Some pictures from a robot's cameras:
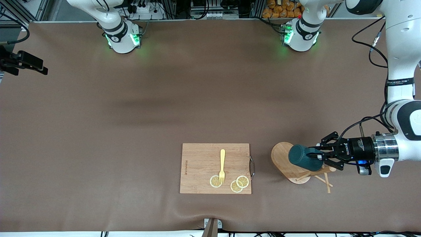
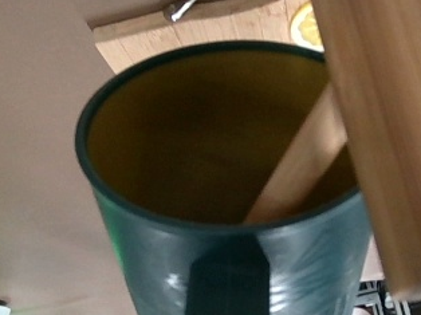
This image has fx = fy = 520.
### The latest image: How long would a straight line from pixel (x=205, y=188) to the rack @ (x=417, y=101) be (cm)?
10.0 cm

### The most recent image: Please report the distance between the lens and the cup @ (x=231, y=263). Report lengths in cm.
10.6 cm.

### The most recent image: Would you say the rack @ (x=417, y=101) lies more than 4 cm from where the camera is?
Yes.

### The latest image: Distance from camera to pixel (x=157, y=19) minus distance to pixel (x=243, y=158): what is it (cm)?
Something like 26.1 cm.

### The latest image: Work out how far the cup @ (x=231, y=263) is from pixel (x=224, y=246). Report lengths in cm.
They're about 0.5 cm apart.

